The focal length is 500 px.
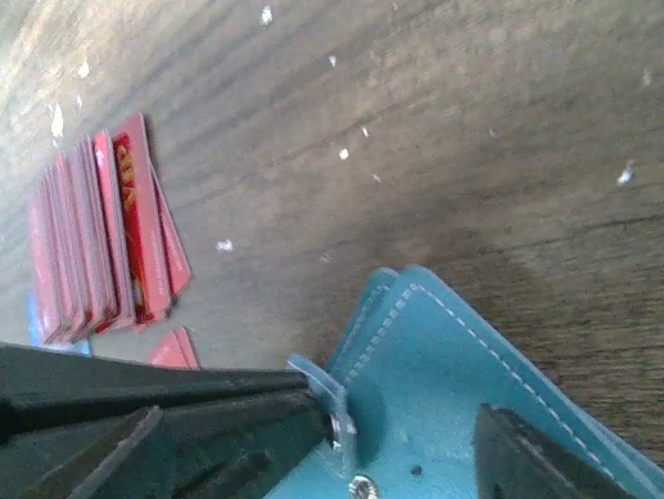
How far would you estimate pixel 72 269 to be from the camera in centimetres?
24.7

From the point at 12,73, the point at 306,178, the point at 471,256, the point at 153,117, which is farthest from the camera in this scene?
the point at 12,73

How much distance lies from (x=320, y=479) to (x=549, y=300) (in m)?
0.070

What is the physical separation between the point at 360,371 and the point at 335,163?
0.059 meters

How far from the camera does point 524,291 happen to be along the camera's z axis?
0.360 ft

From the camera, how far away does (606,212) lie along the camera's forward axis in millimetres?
99

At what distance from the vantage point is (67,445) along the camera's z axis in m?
0.094

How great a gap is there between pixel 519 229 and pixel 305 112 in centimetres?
7.4

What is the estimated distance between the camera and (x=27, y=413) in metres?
0.103

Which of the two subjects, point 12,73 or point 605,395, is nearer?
point 605,395

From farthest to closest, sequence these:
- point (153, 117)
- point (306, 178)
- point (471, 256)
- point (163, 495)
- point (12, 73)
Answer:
point (12, 73) → point (153, 117) → point (306, 178) → point (471, 256) → point (163, 495)

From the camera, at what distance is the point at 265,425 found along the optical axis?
110 mm

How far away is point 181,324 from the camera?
19.9 cm

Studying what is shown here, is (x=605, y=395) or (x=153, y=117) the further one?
(x=153, y=117)

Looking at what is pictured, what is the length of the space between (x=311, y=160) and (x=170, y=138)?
0.080 meters

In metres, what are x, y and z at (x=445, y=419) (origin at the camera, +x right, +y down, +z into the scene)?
(0.023, 0.035, 0.103)

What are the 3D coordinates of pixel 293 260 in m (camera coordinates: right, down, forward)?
(-0.012, 0.003, 0.156)

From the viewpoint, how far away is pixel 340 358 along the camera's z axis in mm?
125

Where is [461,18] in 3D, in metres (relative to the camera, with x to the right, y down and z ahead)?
(0.030, -0.054, 0.118)

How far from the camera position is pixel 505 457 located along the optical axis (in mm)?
85

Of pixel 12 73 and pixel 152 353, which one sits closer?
pixel 152 353

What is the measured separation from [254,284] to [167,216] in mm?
59

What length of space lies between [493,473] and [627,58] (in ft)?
0.268
